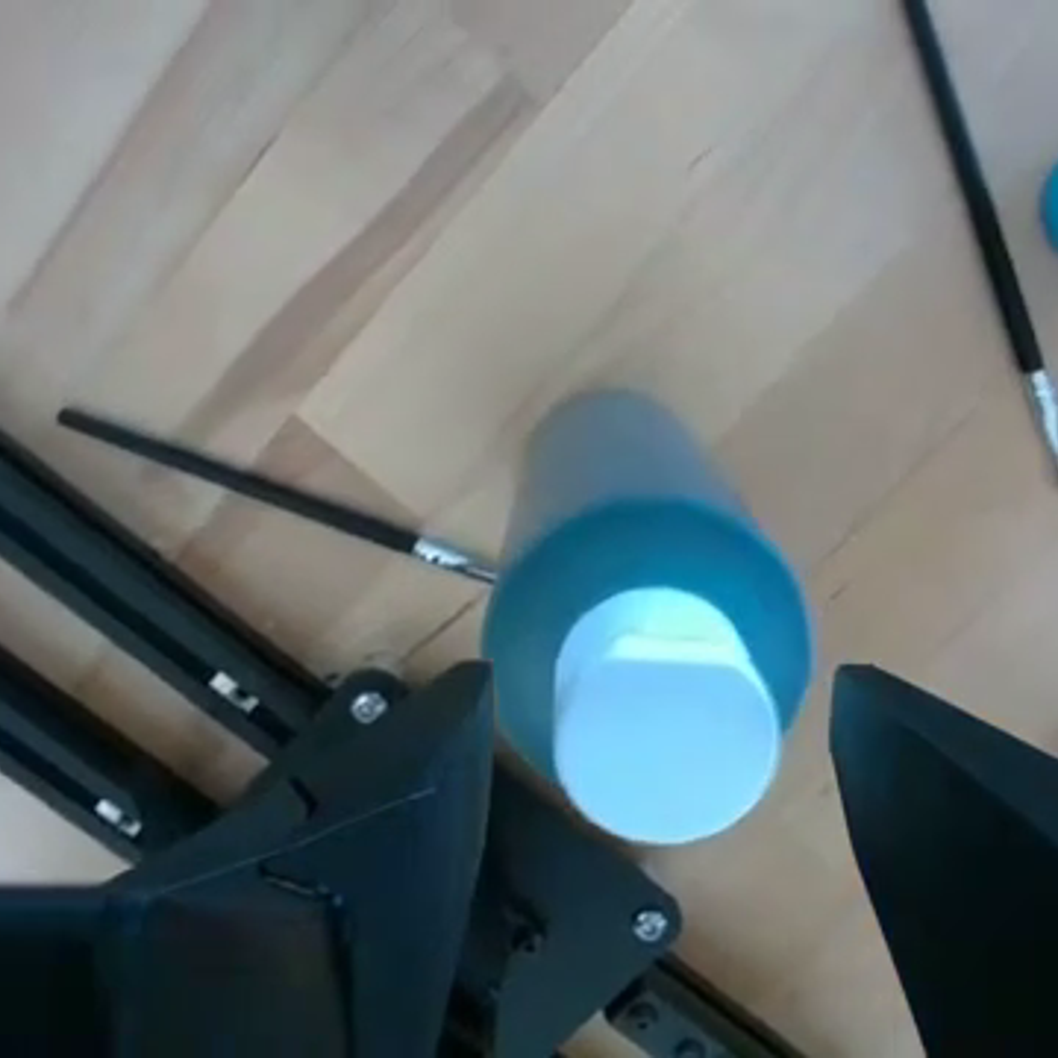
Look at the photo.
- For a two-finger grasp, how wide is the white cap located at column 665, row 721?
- about 26 millimetres
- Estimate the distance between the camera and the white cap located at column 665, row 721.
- about 112 millimetres
